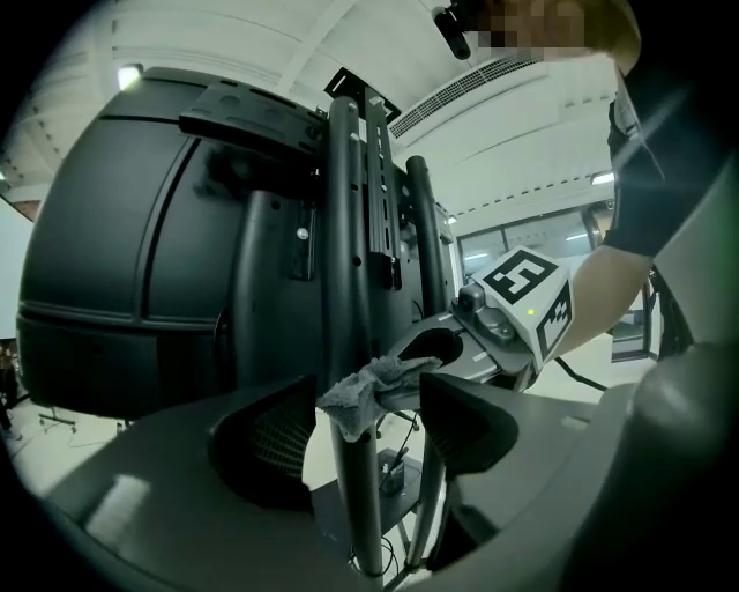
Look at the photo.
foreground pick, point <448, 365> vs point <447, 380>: point <447, 380>
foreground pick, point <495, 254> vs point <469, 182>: point <469, 182>
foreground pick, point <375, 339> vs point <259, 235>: point <259, 235>
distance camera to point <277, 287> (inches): 8.5
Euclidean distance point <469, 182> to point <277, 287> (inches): 117.1
